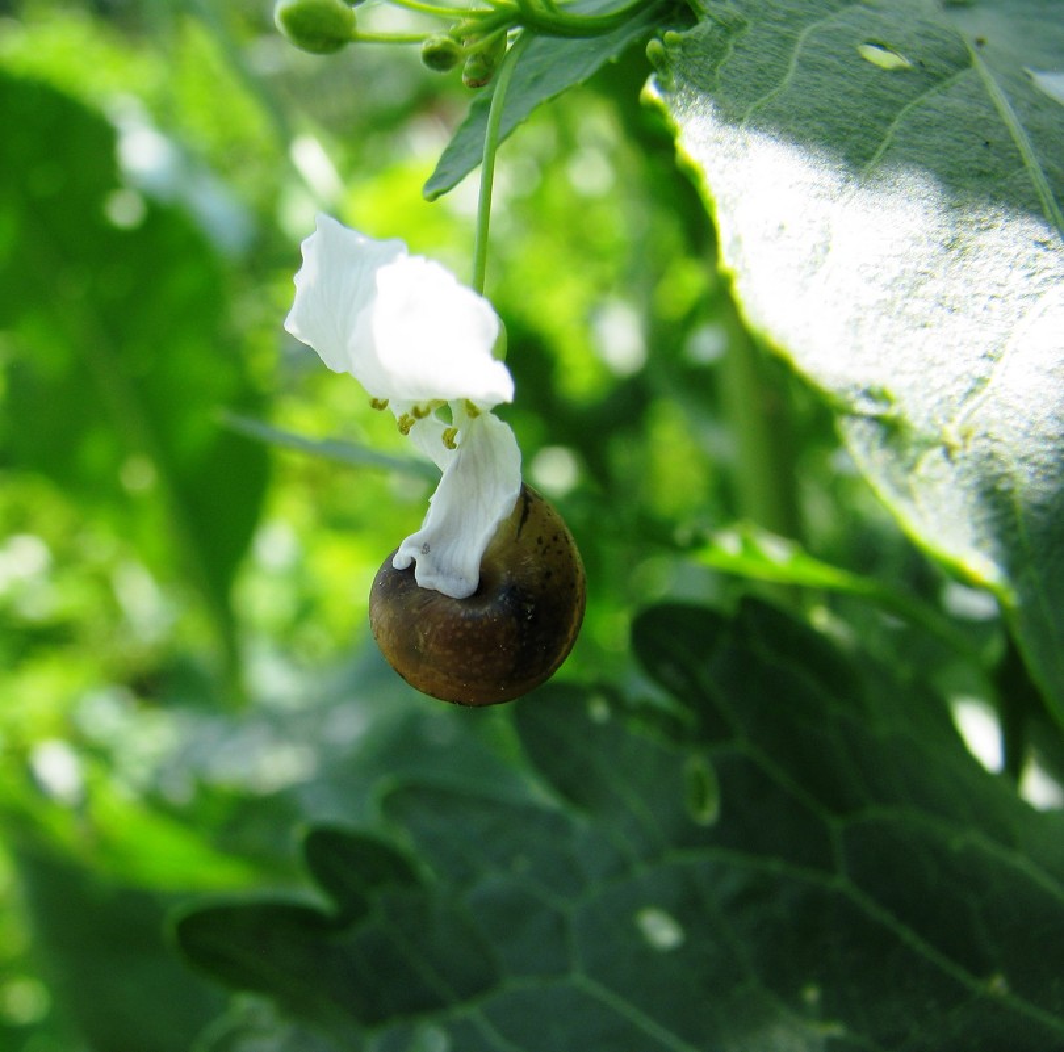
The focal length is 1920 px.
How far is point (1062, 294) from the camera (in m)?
0.09
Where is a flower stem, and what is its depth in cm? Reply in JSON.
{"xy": [490, 156], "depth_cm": 10.1}
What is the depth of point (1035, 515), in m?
0.09
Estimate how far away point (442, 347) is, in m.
0.10
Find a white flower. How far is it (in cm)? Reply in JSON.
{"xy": [419, 384], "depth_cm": 9.8}
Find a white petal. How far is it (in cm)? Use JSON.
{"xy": [465, 508], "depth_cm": 10.4}
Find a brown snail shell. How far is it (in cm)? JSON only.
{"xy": [487, 617], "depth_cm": 10.0}
